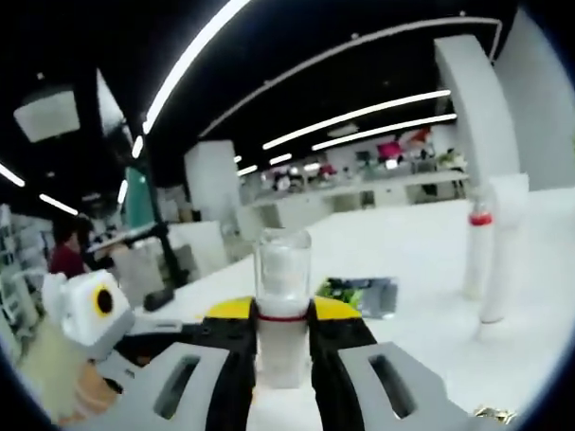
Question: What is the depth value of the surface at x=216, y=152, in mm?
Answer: I'd estimate 4402 millimetres.

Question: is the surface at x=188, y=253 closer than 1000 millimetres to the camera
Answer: Nope

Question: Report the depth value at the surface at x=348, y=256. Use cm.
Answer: That's 51.5 centimetres.

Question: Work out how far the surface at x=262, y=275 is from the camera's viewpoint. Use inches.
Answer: It's 3.7 inches away.

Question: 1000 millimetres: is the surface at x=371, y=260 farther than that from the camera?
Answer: Nope

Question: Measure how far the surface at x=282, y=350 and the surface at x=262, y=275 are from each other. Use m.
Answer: Estimated: 0.047 metres.

